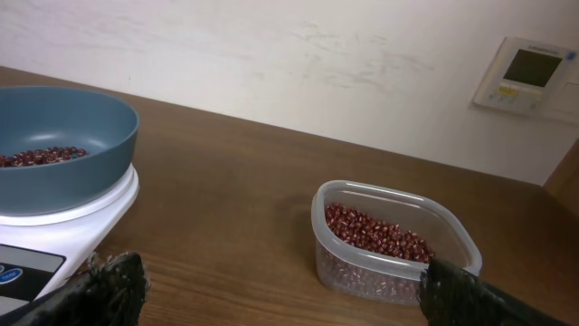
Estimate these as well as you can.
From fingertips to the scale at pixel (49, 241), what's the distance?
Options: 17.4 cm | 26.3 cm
26.3 cm
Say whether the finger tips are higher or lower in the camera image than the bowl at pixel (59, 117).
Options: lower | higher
lower
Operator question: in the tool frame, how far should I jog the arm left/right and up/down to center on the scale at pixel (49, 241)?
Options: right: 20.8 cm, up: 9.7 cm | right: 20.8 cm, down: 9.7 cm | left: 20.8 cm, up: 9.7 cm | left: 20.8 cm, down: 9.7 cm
left: 20.8 cm, down: 9.7 cm
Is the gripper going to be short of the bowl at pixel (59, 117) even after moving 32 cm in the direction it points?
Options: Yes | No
No
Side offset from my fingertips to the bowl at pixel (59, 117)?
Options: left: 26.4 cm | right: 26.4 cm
left: 26.4 cm
